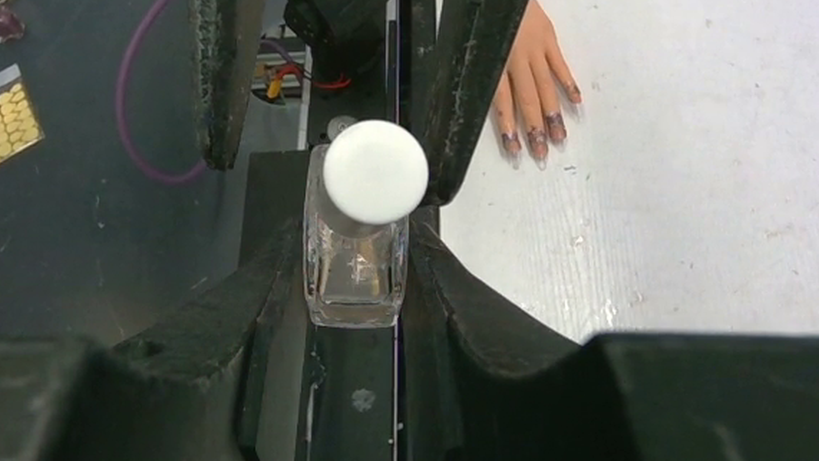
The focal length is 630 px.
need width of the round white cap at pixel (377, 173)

1.6 cm

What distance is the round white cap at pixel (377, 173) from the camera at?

9.2 cm

